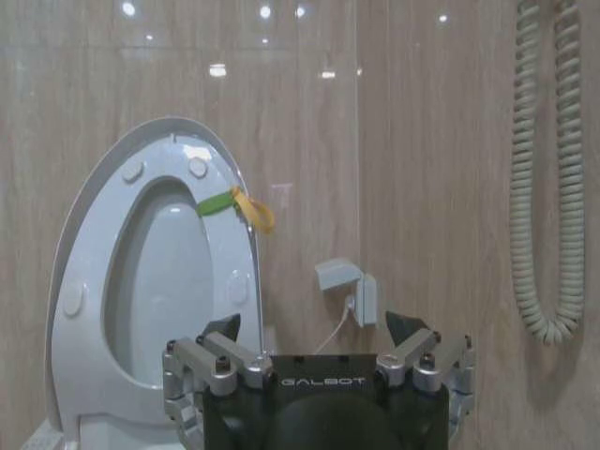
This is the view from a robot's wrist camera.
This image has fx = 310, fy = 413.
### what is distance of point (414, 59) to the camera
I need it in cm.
It's 55.0 cm away.

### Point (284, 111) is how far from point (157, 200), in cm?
Roughly 43.6 cm.

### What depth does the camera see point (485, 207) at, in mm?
Looks like 367 mm.

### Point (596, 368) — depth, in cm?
The camera is 23.8 cm from point (596, 368).

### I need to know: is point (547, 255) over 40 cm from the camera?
no

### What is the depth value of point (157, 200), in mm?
Its depth is about 625 mm.

